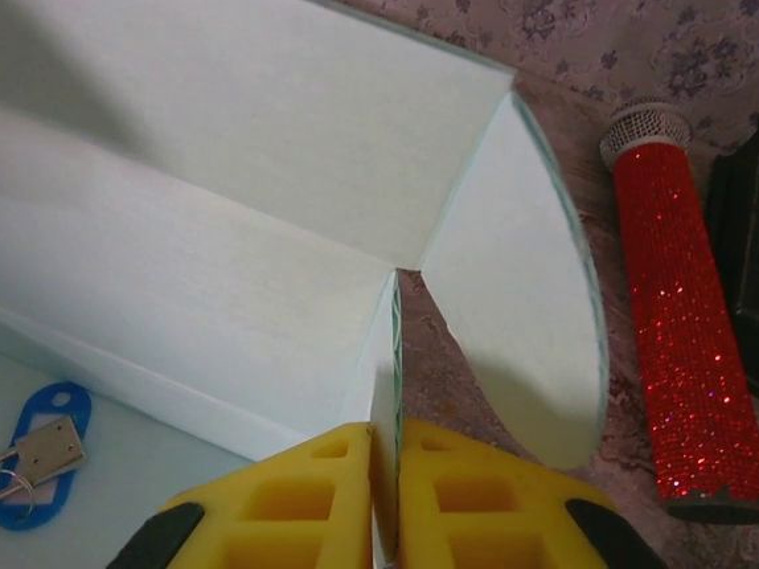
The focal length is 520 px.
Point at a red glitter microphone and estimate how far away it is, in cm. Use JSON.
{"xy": [713, 477], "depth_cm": 18.8}
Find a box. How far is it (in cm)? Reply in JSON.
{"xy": [193, 277], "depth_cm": 12.2}
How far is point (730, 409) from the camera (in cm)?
20.2
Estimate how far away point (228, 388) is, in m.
0.16
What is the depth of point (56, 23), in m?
0.08
